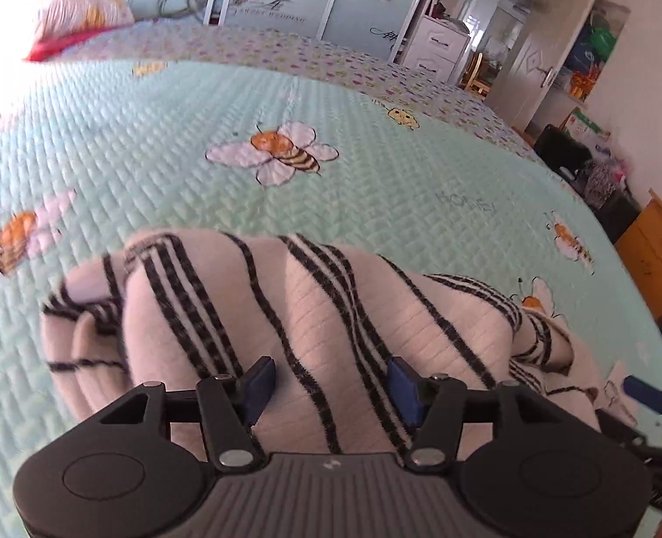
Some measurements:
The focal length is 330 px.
Tell me the distance from the camera to the spot at pixel (x=530, y=69).
(A) 199.6cm
(B) 91.8cm
(A)
Depth ordering question: the spot at pixel (x=314, y=83) in front of the spot at pixel (x=176, y=405) relative to the camera?
(A) No
(B) Yes
(A)
Tell me how far into the scene the spot at pixel (x=102, y=325) sits, measured from the camera.
(A) 14.6cm
(B) 8.2cm
(C) 26.0cm
(A)
